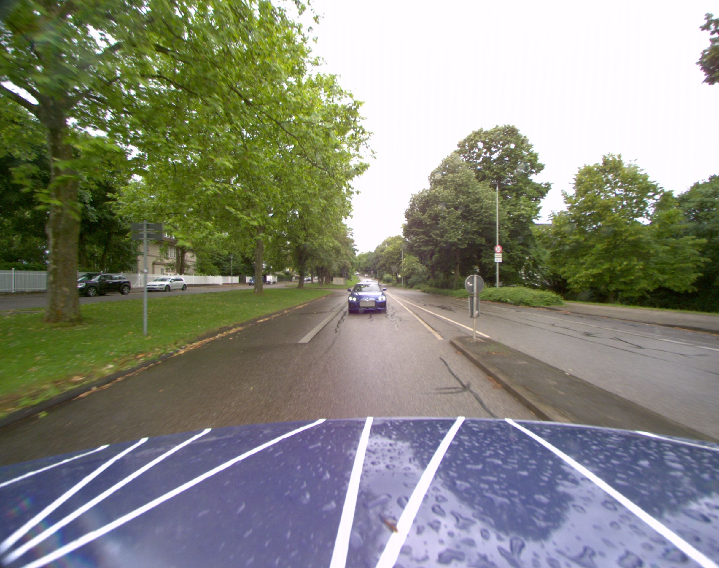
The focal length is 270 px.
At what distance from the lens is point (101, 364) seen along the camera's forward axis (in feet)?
17.4

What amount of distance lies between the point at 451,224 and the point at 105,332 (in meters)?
23.6

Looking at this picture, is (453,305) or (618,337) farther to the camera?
(453,305)

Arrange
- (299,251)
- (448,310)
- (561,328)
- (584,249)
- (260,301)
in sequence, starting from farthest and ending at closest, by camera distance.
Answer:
(299,251) > (584,249) > (260,301) > (448,310) > (561,328)

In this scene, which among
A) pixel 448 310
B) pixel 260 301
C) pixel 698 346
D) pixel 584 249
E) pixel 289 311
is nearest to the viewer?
pixel 698 346

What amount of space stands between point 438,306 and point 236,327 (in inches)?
454

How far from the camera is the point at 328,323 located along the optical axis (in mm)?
10641

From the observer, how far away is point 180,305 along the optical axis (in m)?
13.9

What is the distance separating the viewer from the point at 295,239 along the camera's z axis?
30431 millimetres

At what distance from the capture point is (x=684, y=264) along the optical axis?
56.1 feet

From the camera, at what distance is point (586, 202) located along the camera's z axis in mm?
18373

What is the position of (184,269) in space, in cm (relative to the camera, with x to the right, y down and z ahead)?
(-2421, -207, 3863)

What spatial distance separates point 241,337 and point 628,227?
2493 centimetres

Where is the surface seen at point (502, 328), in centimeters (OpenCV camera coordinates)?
(490, 152, 905)

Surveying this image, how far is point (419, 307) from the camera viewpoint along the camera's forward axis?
15.8m

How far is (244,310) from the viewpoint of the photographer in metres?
13.8

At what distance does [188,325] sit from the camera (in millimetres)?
9328

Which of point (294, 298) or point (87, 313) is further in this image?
point (294, 298)

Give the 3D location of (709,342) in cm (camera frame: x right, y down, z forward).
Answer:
(997, 166, 728)

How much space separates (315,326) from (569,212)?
908 inches

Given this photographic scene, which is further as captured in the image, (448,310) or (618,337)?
(448,310)

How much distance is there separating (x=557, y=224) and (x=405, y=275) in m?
27.6

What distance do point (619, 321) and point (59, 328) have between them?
19.0 meters
